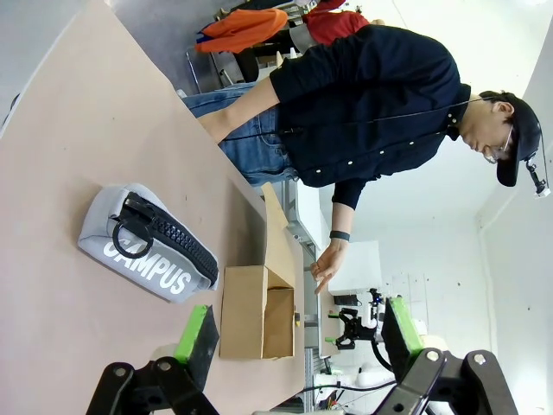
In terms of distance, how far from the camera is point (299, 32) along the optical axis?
1.836 metres

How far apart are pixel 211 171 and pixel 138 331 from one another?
0.351m

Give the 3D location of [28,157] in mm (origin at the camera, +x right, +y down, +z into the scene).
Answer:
(-244, -53, 234)

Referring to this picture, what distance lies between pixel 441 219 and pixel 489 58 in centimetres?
197.0

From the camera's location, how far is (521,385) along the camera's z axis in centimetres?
193.7

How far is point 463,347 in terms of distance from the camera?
9.130 ft

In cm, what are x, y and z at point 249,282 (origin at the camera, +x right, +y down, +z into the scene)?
(-5.5, 13.7, 59.9)

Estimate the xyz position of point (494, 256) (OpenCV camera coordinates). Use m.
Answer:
(2.375, 0.482, 2.819)

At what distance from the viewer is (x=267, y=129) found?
792mm

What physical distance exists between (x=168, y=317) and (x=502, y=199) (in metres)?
3.210

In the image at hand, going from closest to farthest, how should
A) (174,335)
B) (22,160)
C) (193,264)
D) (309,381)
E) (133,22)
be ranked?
1. (22,160)
2. (193,264)
3. (174,335)
4. (133,22)
5. (309,381)

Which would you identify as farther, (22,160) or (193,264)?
(193,264)

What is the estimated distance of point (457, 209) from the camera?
10.071 feet

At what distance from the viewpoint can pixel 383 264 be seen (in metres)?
3.399

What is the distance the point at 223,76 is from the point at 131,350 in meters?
2.337

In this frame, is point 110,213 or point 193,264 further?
point 193,264

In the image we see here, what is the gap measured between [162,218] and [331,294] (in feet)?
7.873

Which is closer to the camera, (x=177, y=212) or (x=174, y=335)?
(x=174, y=335)

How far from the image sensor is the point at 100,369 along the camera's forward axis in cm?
28.4

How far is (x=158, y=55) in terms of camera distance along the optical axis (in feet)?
5.113

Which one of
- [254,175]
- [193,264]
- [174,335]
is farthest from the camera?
[254,175]

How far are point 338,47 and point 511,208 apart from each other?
107.76 inches

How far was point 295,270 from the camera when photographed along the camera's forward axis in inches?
45.74
